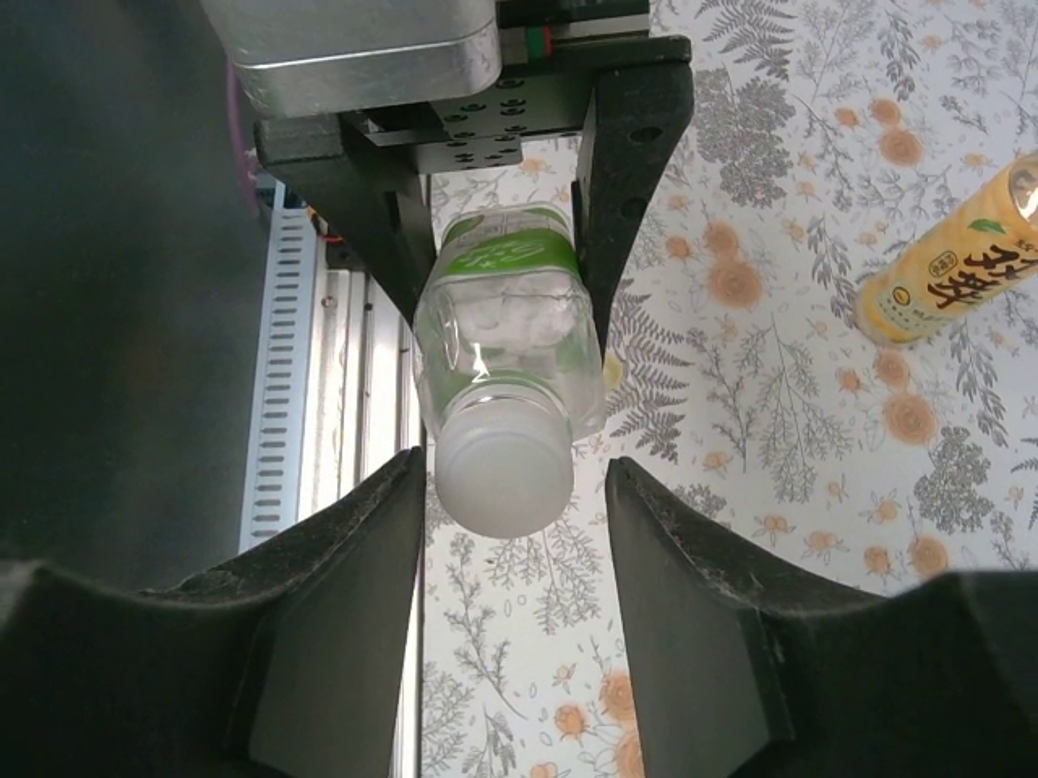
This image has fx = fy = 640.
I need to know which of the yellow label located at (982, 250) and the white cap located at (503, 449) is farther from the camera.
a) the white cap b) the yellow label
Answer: b) the yellow label
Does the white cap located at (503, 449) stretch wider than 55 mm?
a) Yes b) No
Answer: b) No
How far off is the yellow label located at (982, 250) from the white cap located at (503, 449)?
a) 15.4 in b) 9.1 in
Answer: a) 15.4 in
